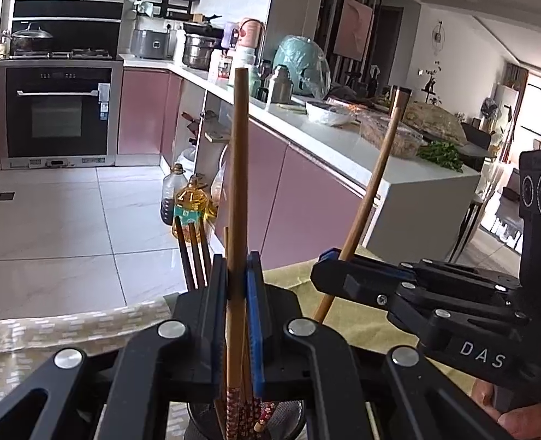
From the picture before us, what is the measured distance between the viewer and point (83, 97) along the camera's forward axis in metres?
1.861

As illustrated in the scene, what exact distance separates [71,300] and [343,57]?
3550 mm

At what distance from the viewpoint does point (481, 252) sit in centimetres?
321.9

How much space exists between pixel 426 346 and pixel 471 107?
673.8 centimetres

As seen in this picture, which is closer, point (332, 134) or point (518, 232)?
point (332, 134)

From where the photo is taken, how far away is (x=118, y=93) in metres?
1.970

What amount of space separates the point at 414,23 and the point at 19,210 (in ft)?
16.174

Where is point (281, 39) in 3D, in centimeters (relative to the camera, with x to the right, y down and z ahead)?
(8.1, -99.9, 169.2)

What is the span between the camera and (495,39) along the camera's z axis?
4.697 meters

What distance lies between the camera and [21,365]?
0.806ft

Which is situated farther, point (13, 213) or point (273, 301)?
point (13, 213)

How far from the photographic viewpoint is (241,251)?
0.390ft

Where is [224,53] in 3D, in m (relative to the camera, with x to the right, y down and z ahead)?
(-0.262, -0.979, 1.806)

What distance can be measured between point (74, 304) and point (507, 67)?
327.19 inches

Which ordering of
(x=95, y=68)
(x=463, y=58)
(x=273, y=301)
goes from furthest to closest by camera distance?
1. (x=463, y=58)
2. (x=95, y=68)
3. (x=273, y=301)

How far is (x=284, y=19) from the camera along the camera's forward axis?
5.345ft

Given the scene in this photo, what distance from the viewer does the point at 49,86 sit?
1.689 metres

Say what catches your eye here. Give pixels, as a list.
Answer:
- upright wooden chopstick [240,162]
